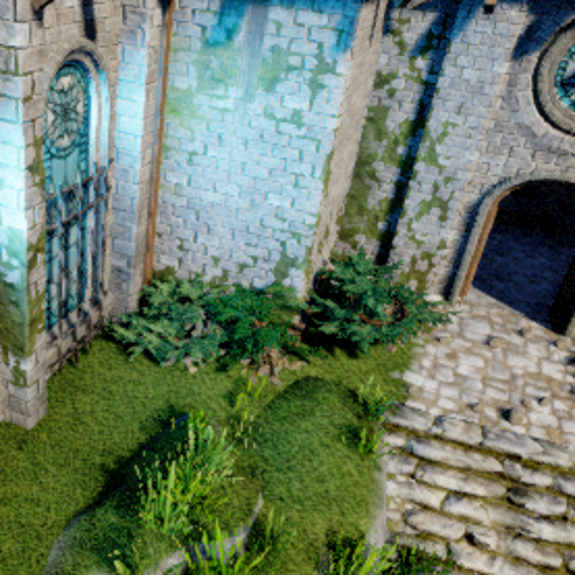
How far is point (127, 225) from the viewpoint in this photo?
10211mm

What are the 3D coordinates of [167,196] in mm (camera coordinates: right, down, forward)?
(-2110, -1547, 11217)

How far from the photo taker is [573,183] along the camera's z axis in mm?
12635

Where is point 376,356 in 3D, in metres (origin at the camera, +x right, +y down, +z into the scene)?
(1.46, 1.23, 12.18)

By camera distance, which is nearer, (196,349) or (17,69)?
(17,69)

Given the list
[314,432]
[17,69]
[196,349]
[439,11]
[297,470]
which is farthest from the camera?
[439,11]

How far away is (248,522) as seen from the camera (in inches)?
302

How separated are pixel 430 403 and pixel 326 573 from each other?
445cm

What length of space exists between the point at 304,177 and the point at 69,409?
4.99 metres

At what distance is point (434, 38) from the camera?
12198 millimetres

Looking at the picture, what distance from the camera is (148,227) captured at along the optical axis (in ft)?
37.0

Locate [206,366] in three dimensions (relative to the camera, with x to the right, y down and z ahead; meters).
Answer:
(-1.36, 1.28, 10.58)

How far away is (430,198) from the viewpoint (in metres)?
13.1

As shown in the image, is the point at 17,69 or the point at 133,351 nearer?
the point at 17,69

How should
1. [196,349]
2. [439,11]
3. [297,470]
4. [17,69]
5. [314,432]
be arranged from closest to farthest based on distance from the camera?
[17,69] < [297,470] < [314,432] < [196,349] < [439,11]

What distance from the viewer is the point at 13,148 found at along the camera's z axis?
264 inches

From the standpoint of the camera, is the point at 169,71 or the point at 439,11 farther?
the point at 439,11

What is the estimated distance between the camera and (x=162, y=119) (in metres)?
10.6

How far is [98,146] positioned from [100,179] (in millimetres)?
505

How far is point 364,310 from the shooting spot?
38.5ft

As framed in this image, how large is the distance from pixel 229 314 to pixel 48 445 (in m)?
3.60

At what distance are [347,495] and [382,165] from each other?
6.75 meters

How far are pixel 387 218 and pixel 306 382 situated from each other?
4.23 m
